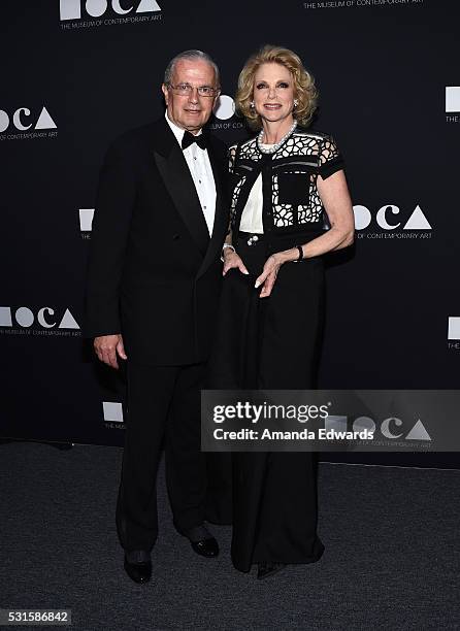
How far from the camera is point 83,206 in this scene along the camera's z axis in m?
4.13

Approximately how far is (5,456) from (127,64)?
241 cm

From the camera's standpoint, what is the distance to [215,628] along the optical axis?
8.34ft

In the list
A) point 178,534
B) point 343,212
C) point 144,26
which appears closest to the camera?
point 343,212

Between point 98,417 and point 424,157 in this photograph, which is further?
point 98,417

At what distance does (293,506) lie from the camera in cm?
286

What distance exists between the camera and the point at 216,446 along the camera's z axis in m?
3.05

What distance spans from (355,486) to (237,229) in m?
1.71

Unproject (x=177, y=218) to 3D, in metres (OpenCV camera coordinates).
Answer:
(-0.20, -0.37, 2.66)

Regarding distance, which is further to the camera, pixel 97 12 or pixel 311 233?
pixel 97 12

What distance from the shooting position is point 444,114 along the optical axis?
11.6 ft

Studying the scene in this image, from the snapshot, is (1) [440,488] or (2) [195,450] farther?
(1) [440,488]

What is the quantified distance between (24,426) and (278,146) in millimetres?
2738

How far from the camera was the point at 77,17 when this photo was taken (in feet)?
12.9

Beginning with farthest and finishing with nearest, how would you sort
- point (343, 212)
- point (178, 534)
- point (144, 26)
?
point (144, 26) > point (178, 534) > point (343, 212)

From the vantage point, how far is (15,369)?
445 cm

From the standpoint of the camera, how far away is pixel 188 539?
10.5ft

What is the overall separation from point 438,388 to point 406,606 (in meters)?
1.47

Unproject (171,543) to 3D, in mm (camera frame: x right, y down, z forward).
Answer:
(-262, 1027, 3164)

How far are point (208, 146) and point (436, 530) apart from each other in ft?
6.57

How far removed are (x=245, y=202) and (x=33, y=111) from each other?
6.50 ft

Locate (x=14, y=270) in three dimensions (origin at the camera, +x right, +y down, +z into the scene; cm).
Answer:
(-132, -28, 432)

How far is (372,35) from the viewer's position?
3.56 meters
